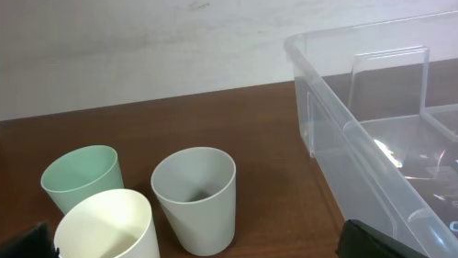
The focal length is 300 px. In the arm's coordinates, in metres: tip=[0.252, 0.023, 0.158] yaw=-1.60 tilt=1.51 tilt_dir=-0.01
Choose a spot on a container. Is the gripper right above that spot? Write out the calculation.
Container: pixel (394, 76)
Spot straight below the gripper: below the picture
Offset right in the picture ≈ 0.247 m
Offset up in the picture ≈ 0.315 m
Picture right, in the arm's axes = (cos(yaw), sin(yaw)) = (cos(-1.60), sin(-1.60)) = (-0.029, -1.000)
Picture up, in the arm's axes = (-sin(yaw), cos(yaw)) = (1.000, -0.029)
Move = offset right × picture right + offset up × picture up = 0.247 × (-0.029, -1.000) + 0.315 × (1.000, -0.029) = (0.308, -0.256) m
New position = tip + move = (0.252, 0.023) + (0.308, -0.256) = (0.560, -0.233) m
Length of the move = √(0.308² + (-0.256)²) = 0.400 m
Lined up (within 0.02 m)? 0.400 ≥ 0.02, so no
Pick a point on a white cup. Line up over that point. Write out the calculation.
White cup: pixel (194, 175)
Spot straight below the gripper: below the picture
Offset right in the picture ≈ -0.024 m
Offset up in the picture ≈ 0.180 m
Picture right, in the arm's axes = (cos(yaw), sin(yaw)) = (cos(-1.60), sin(-1.60)) = (-0.029, -1.000)
Picture up, in the arm's axes = (-sin(yaw), cos(yaw)) = (1.000, -0.029)
Move = offset right × picture right + offset up × picture up = -0.024 × (-0.029, -1.000) + 0.180 × (1.000, -0.029) = (0.181, 0.019) m
New position = tip + move = (0.252, 0.023) + (0.181, 0.019) = (0.433, 0.042) m
Length of the move = √(0.181² + 0.019²) = 0.182 m
Lined up already (within 0.02 m)? 0.182 ≥ 0.02, so no
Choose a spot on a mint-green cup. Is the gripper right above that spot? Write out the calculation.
Mint-green cup: pixel (83, 173)
Spot straight below the gripper: below the picture
Offset right in the picture ≈ -0.154 m
Offset up in the picture ≈ 0.209 m
Picture right, in the arm's axes = (cos(yaw), sin(yaw)) = (cos(-1.60), sin(-1.60)) = (-0.029, -1.000)
Picture up, in the arm's axes = (-sin(yaw), cos(yaw)) = (1.000, -0.029)
Move = offset right × picture right + offset up × picture up = -0.154 × (-0.029, -1.000) + 0.209 × (1.000, -0.029) = (0.213, 0.148) m
New position = tip + move = (0.252, 0.023) + (0.213, 0.148) = (0.465, 0.171) m
Length of the move = √(0.213² + 0.148²) = 0.259 m
Lined up (within 0.02 m)? 0.259 ≥ 0.02, so no
